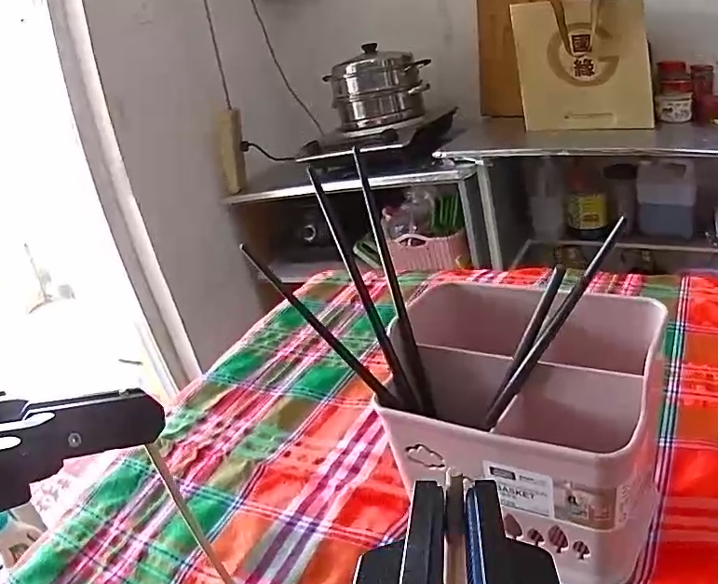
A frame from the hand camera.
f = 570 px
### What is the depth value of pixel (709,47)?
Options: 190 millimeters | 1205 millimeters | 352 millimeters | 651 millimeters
1205 millimeters

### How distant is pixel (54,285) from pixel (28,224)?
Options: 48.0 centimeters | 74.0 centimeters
48.0 centimeters

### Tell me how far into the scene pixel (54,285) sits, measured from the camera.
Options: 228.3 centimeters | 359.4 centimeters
359.4 centimeters

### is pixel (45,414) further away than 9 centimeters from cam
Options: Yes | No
Yes

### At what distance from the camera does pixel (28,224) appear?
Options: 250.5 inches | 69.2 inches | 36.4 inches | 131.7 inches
131.7 inches

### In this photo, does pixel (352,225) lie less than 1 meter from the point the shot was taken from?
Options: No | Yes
No

